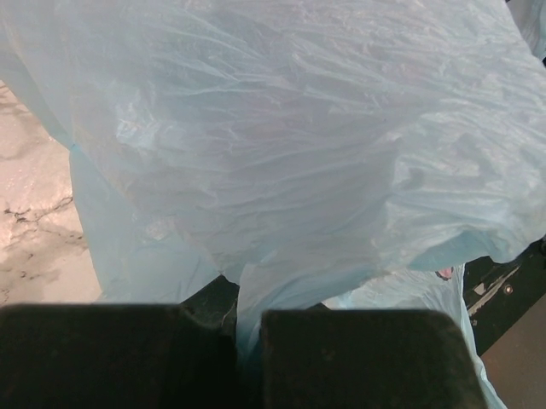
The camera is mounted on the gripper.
I'd like to know which is nearer the camera: the spot at (x=191, y=303) or the spot at (x=13, y=106).
Answer:
The spot at (x=191, y=303).
Is the spot at (x=101, y=196) more distant from the camera than 10 cm?
Answer:
Yes.
Identify the one closer to the camera: the spot at (x=14, y=316) or the spot at (x=62, y=260).
Answer:
The spot at (x=14, y=316).
is the spot at (x=8, y=222) further away than 10 cm from cam
Answer:
Yes.
